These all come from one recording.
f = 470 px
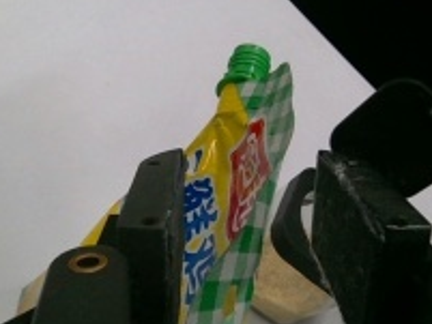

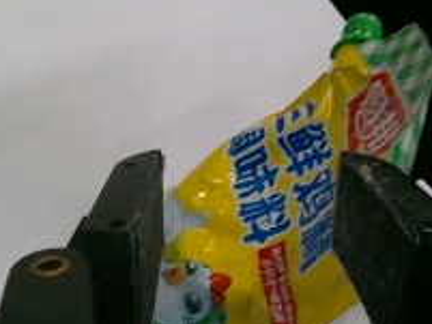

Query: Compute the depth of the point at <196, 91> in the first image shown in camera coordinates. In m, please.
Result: 0.421
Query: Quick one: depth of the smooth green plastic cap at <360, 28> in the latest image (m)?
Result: 0.207
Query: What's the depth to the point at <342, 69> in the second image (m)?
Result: 0.200
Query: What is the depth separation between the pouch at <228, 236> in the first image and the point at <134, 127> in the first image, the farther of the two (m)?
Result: 0.193
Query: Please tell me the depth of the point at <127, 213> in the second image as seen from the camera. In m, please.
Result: 0.082
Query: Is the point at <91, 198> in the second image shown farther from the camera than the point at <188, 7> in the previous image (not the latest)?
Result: no
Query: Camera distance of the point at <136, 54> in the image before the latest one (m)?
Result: 0.405
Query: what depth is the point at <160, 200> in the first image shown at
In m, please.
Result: 0.086
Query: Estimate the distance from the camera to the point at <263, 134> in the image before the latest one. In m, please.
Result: 0.178
